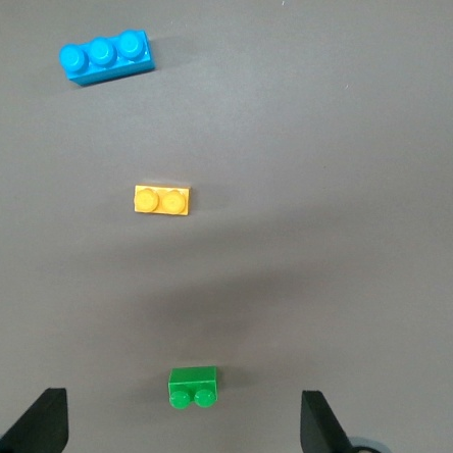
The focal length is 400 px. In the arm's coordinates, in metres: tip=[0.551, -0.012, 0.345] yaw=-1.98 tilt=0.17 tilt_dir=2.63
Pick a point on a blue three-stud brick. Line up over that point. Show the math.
Blue three-stud brick: at (107, 58)
Where the gripper would land: (207, 227)
Error right in the picture ≈ -0.098 m
Error up in the picture ≈ 0.194 m
Picture right, in the arm's axes = (cos(yaw), sin(yaw)) = (cos(-1.98), sin(-1.98)) = (-0.398, -0.917)
Picture up, in the arm's axes = (-sin(yaw), cos(yaw)) = (0.917, -0.398)
Move = error right × picture right + error up × picture up = -0.098 × (-0.398, -0.917) + 0.194 × (0.917, -0.398) = (0.217, 0.013) m
New position = tip + move = (0.551, -0.012) + (0.217, 0.013) = (0.768, 0.001) m
Distance to move = √(0.217² + 0.013²) = 0.217 m
Lined up before moving (within 0.02 m)? 0.217 ≥ 0.02, so no
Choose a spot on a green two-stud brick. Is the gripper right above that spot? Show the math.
Green two-stud brick: at (191, 385)
Where the gripper would land: (207, 227)
Error right in the picture ≈ -0.025 m
Error up in the picture ≈ -0.201 m
Picture right, in the arm's axes = (cos(yaw), sin(yaw)) = (cos(-1.98), sin(-1.98)) = (-0.398, -0.917)
Picture up, in the arm's axes = (-sin(yaw), cos(yaw)) = (0.917, -0.398)
Move = error right × picture right + error up × picture up = -0.025 × (-0.398, -0.917) + (-0.201) × (0.917, -0.398) = (-0.174, 0.103) m
New position = tip + move = (0.551, -0.012) + (-0.174, 0.103) = (0.377, 0.091) m
Distance to move = √((-0.174)² + 0.103²) = 0.202 m
Lined up (within 0.02 m)? 0.202 ≥ 0.02, so no
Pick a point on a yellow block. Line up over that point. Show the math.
Yellow block: at (152, 199)
Where the gripper would land: (207, 227)
Error right in the picture ≈ -0.061 m
Error up in the picture ≈ 0.043 m
Picture right, in the arm's axes = (cos(yaw), sin(yaw)) = (cos(-1.98), sin(-1.98)) = (-0.398, -0.917)
Picture up, in the arm's axes = (-sin(yaw), cos(yaw)) = (0.917, -0.398)
Move = error right × picture right + error up × picture up = -0.061 × (-0.398, -0.917) + 0.043 × (0.917, -0.398) = (0.064, 0.039) m
New position = tip + move = (0.551, -0.012) + (0.064, 0.039) = (0.615, 0.027) m
Distance to move = √(0.064² + 0.039²) = 0.075 m
Lined up before moving (within 0.02 m)? 0.075 ≥ 0.02, so no
